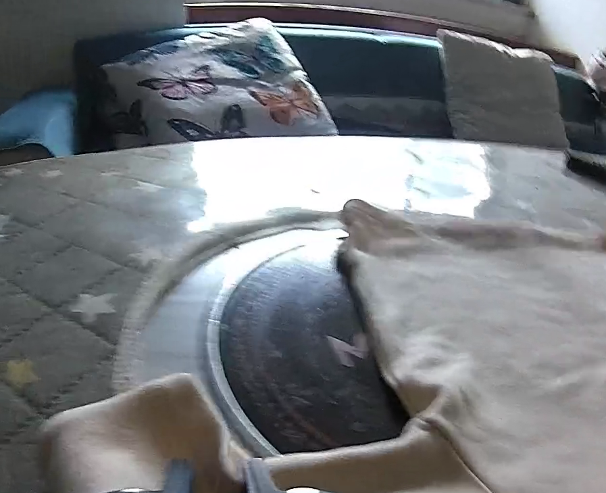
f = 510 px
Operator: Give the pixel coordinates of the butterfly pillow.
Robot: (215, 84)
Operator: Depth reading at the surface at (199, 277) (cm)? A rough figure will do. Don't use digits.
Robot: Twenty-nine centimetres
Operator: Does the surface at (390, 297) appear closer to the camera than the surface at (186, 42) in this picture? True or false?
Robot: True
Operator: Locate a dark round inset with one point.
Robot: (296, 348)
